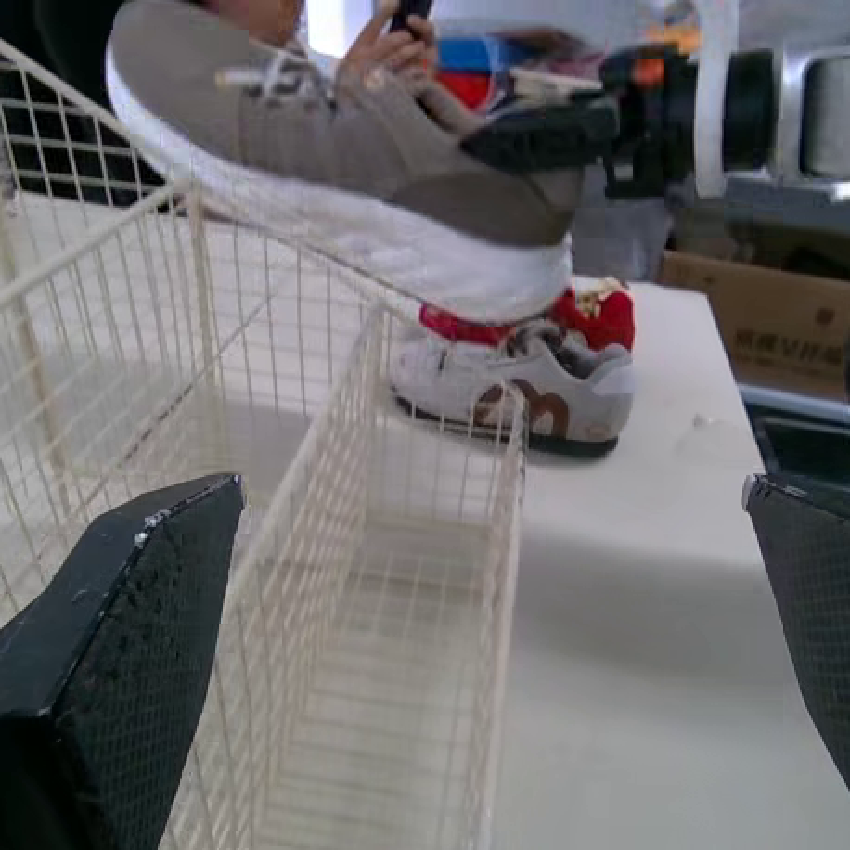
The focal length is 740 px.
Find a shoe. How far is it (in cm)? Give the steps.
Location: (342, 167)
Edge pixels: (108, 50), (568, 254)
Apparent size = √((568 − 108)² + (254 − 50)²) = 503 px
True size ≈ 24.1 cm
Distance = focal length × true size ÷ apparent size = 740 × 24.1 ÷ 503 = 35.5 cm
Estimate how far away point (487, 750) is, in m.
0.171
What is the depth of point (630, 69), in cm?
30.9
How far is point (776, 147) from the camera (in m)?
0.305
